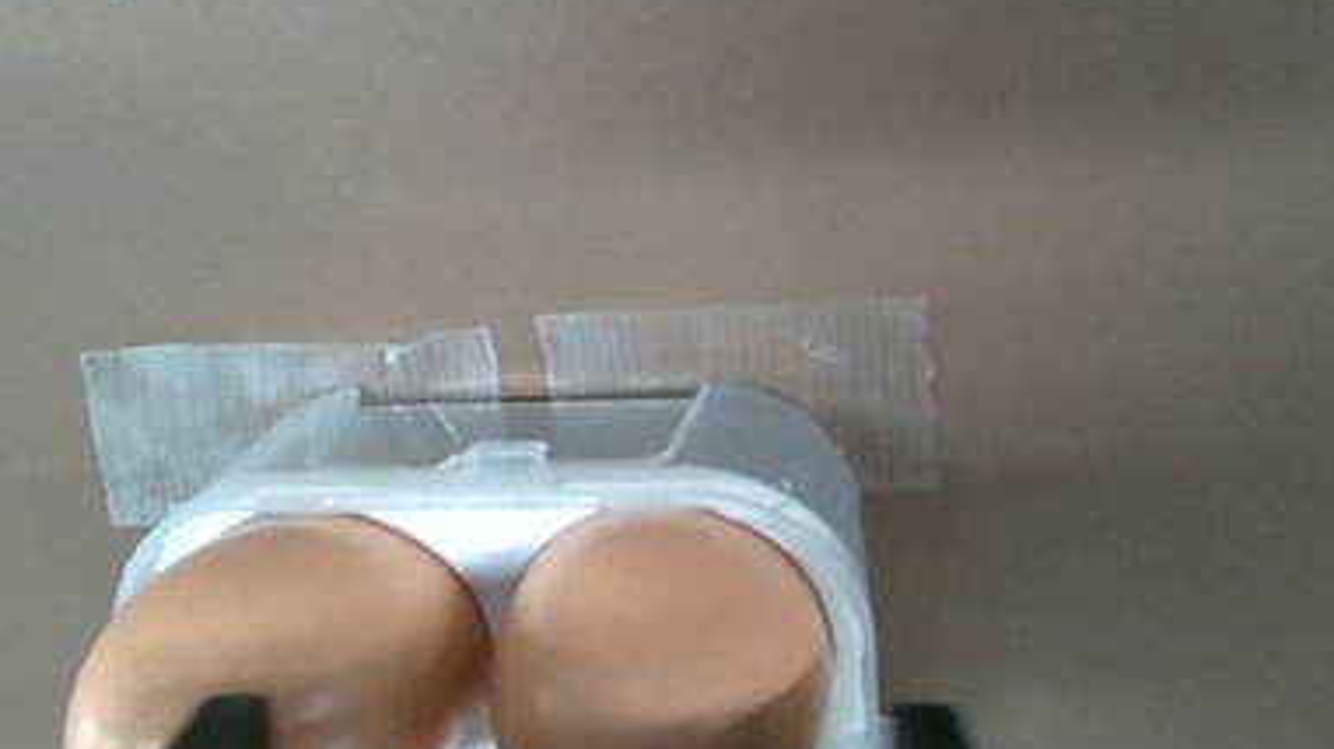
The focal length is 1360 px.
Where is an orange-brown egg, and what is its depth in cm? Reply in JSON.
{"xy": [663, 642], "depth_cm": 15.6}
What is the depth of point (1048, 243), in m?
0.19
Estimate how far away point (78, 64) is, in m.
0.20
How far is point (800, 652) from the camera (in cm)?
15.9
